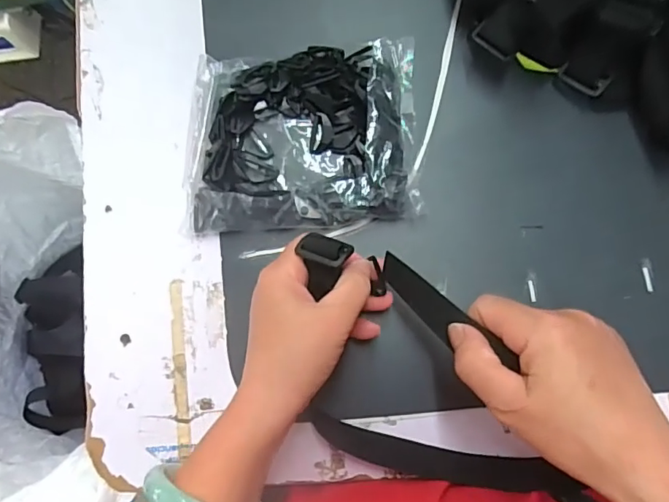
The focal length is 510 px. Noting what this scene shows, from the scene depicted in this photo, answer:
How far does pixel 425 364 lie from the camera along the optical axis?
37.4 cm

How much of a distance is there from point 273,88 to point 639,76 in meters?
0.257

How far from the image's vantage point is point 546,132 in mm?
390

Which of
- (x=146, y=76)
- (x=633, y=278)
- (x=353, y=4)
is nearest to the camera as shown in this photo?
(x=633, y=278)

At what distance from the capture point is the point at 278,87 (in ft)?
1.272

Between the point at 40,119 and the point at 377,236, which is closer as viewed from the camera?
the point at 377,236

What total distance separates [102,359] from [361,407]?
0.200 meters

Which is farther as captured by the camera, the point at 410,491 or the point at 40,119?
the point at 40,119

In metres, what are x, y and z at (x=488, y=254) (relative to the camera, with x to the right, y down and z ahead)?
(0.112, 0.002, 0.382)

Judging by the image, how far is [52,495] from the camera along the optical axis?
1.512 feet

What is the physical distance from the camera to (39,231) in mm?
637

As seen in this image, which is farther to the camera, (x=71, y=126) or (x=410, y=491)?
(x=71, y=126)

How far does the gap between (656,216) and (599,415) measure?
19.2 cm

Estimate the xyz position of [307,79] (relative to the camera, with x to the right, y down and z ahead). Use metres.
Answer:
(-0.021, -0.131, 0.390)

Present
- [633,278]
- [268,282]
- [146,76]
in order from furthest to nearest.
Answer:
1. [146,76]
2. [633,278]
3. [268,282]

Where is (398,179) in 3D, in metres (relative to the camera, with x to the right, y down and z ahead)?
(0.046, -0.052, 0.377)

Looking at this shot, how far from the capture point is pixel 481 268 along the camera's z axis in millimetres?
380

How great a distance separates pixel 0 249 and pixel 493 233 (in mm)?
565

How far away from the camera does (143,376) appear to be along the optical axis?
0.384 metres

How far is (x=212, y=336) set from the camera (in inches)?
15.09

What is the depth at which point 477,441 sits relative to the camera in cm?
36.3

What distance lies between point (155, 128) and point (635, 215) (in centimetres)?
36.7

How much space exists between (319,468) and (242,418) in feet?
0.382
